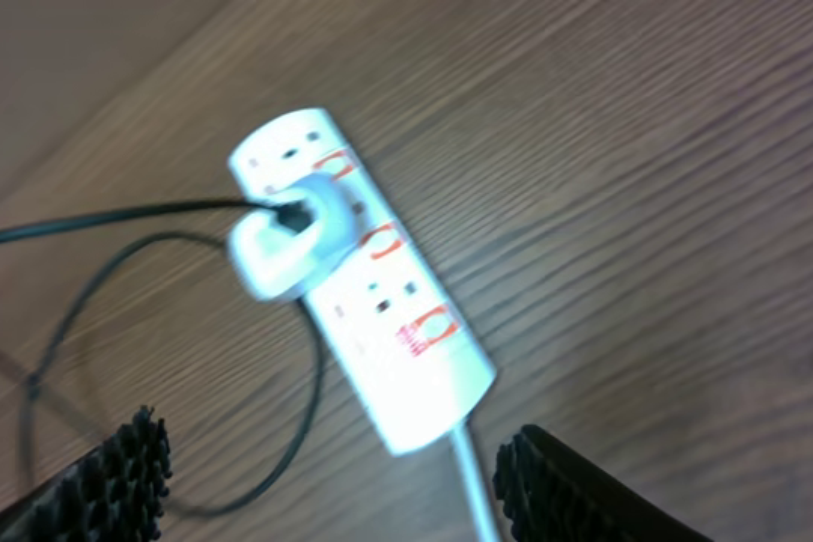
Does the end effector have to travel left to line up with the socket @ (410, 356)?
No
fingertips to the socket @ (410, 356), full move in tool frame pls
32 millimetres right, 79 millimetres down, 145 millimetres forward
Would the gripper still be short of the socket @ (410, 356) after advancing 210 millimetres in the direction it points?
No
